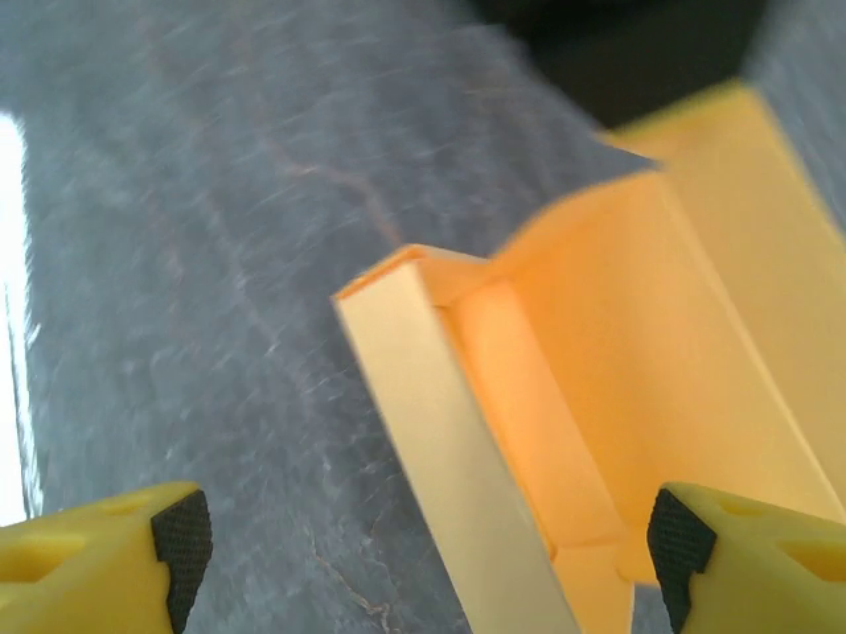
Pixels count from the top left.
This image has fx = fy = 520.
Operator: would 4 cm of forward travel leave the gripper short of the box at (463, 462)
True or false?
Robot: true
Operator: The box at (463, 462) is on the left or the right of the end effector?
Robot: right
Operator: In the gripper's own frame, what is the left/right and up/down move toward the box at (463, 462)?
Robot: right: 1.1 cm; down: 4.9 cm
